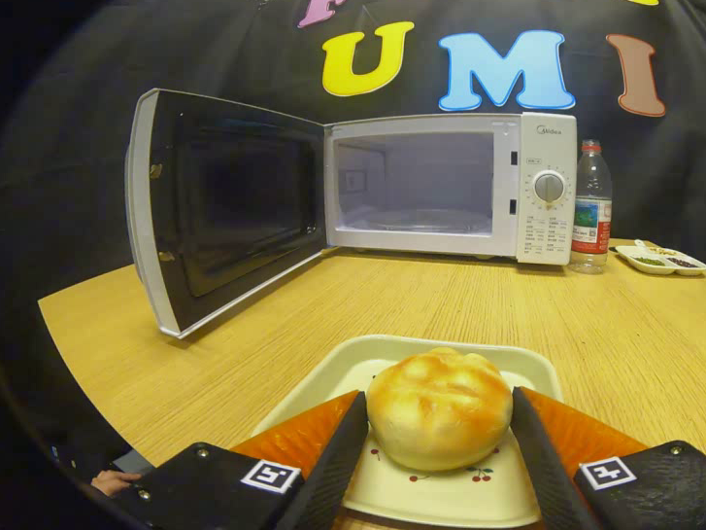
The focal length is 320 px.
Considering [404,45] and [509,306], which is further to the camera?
[404,45]

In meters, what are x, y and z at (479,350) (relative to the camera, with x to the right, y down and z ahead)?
(0.085, 0.069, 0.201)

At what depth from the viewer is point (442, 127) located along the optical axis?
0.405m

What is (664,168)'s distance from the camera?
1.518 feet

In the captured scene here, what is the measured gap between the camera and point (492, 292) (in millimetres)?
354

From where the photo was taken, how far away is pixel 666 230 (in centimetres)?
50.4

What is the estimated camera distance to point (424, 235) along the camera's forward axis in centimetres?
48.5

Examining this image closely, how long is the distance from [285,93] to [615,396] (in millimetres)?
1184

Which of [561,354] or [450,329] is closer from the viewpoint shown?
[561,354]

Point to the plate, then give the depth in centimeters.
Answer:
(443, 493), 10.4 centimeters

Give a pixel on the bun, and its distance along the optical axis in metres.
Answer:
[439, 421], 0.107 metres

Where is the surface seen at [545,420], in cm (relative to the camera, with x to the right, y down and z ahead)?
(6.9, 7.0, 9.2)

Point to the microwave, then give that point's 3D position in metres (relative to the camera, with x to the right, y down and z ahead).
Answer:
(446, 186), at (0.143, -0.146, 0.479)

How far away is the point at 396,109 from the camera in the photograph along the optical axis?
0.780 metres

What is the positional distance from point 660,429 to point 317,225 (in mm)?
524

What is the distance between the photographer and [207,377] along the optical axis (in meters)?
0.232

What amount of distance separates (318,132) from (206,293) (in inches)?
12.64

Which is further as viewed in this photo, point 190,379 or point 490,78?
point 490,78

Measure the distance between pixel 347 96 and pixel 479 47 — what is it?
1.361 ft

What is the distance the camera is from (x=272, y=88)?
3.124 ft
